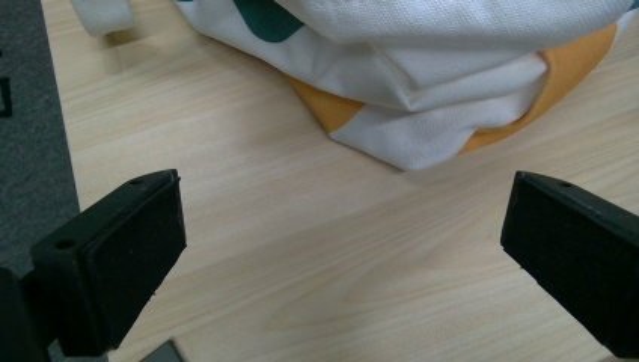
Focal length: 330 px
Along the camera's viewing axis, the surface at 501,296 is 6.4 in out.
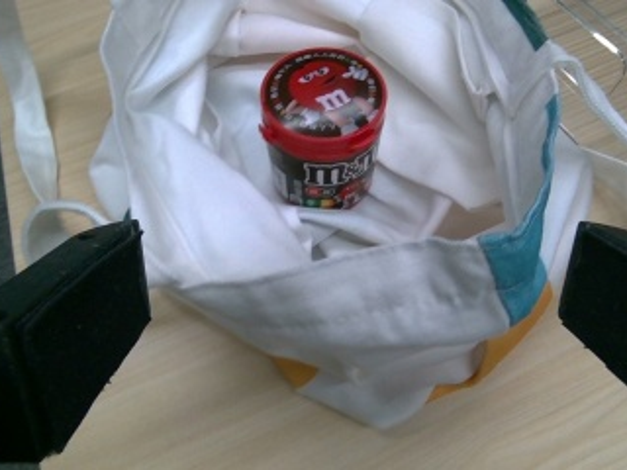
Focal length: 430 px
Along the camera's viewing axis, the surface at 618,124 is 7.4 in out.
